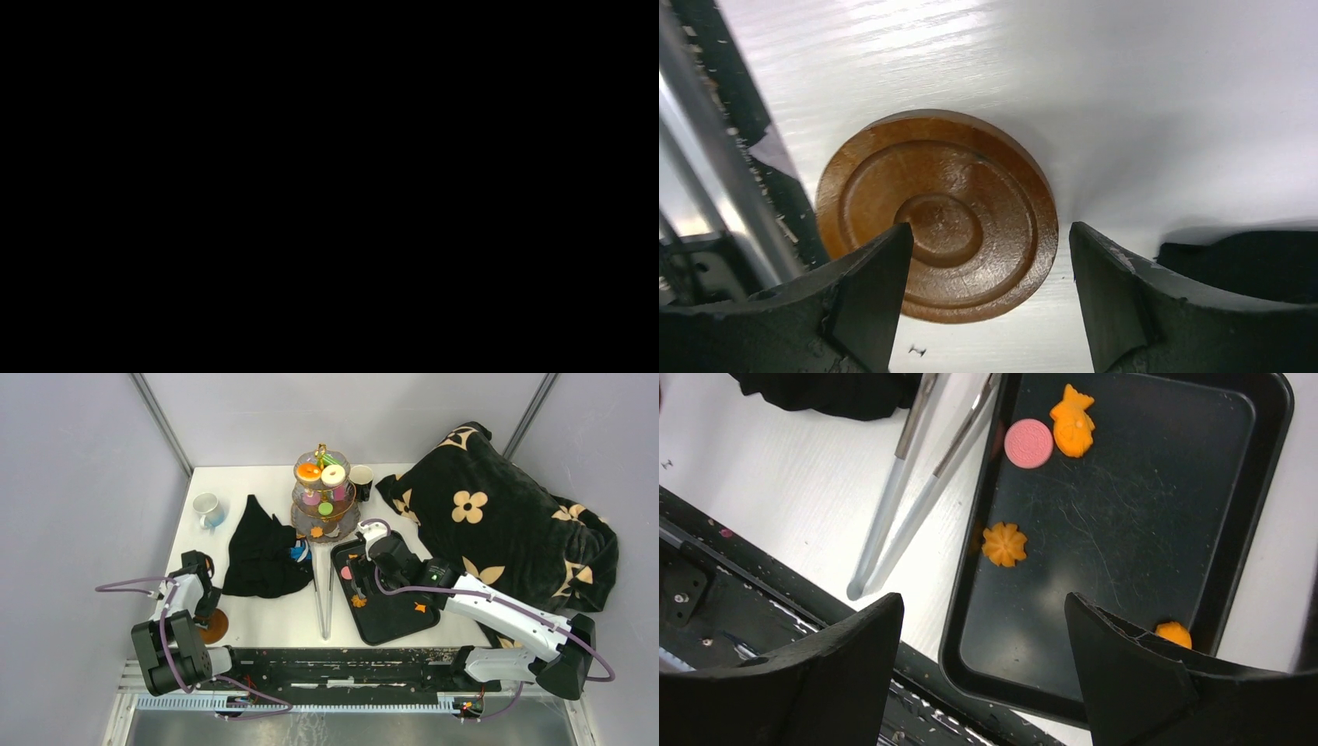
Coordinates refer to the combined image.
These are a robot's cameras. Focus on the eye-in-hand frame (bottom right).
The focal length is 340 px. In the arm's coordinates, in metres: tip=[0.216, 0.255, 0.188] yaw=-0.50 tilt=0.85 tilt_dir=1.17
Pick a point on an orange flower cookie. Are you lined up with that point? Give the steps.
Orange flower cookie: pixel (1004, 544)
Where the gripper would land if lowered vertically: (1004, 570)
Offset right in the picture: about 0.000 m
Offset up in the picture: about 0.025 m
Picture right, in the arm's axes = (cos(yaw), sin(yaw)) = (cos(-0.50), sin(-0.50)) = (0.878, -0.479)
Picture up, in the arm's axes = (-sin(yaw), cos(yaw)) = (0.479, 0.878)
Move = offset right * picture right + offset up * picture up = 0.000 * (0.878, -0.479) + 0.025 * (0.479, 0.878) = (0.012, 0.022) m
Goal = tip + move = (0.216, 0.255) + (0.012, 0.022) = (0.228, 0.277) m
Distance to move = sqrt(0.012^2 + 0.022^2) = 0.025 m
Lined up (within 0.02 m)? 0.025 >= 0.02, so no
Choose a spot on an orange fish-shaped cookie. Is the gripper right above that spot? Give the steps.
Orange fish-shaped cookie: pixel (1072, 421)
Where the gripper would land if lowered vertically: (1004, 570)
Offset right in the picture: about 0.060 m
Offset up in the picture: about 0.133 m
Picture right, in the arm's axes = (cos(yaw), sin(yaw)) = (cos(-0.50), sin(-0.50)) = (0.878, -0.479)
Picture up, in the arm's axes = (-sin(yaw), cos(yaw)) = (0.479, 0.878)
Move = offset right * picture right + offset up * picture up = 0.060 * (0.878, -0.479) + 0.133 * (0.479, 0.878) = (0.116, 0.088) m
Goal = tip + move = (0.216, 0.255) + (0.116, 0.088) = (0.332, 0.343) m
Distance to move = sqrt(0.116^2 + 0.088^2) = 0.146 m
Lined up (within 0.02 m)? 0.146 >= 0.02, so no
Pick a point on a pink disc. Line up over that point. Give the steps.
Pink disc: pixel (1029, 443)
Where the gripper would land if lowered vertically: (1004, 570)
Offset right in the picture: about 0.023 m
Offset up in the picture: about 0.119 m
Picture right, in the arm's axes = (cos(yaw), sin(yaw)) = (cos(-0.50), sin(-0.50)) = (0.878, -0.479)
Picture up, in the arm's axes = (-sin(yaw), cos(yaw)) = (0.479, 0.878)
Move = offset right * picture right + offset up * picture up = 0.023 * (0.878, -0.479) + 0.119 * (0.479, 0.878) = (0.077, 0.093) m
Goal = tip + move = (0.216, 0.255) + (0.077, 0.093) = (0.293, 0.348) m
Distance to move = sqrt(0.077^2 + 0.093^2) = 0.121 m
Lined up to begin with (within 0.02 m)? 0.121 >= 0.02, so no
